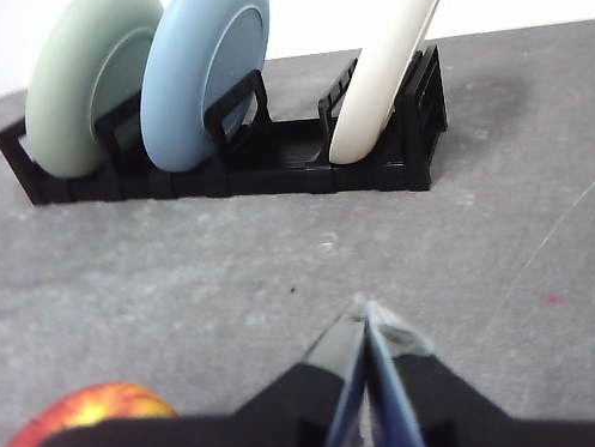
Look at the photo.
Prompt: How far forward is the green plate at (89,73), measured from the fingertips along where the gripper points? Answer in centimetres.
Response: 32.8 centimetres

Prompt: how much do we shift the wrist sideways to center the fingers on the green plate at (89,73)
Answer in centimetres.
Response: 22.1 centimetres to the left

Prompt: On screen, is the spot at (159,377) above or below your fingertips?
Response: Below

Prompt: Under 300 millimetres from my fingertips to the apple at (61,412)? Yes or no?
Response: Yes

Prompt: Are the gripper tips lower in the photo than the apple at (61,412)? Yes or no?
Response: No

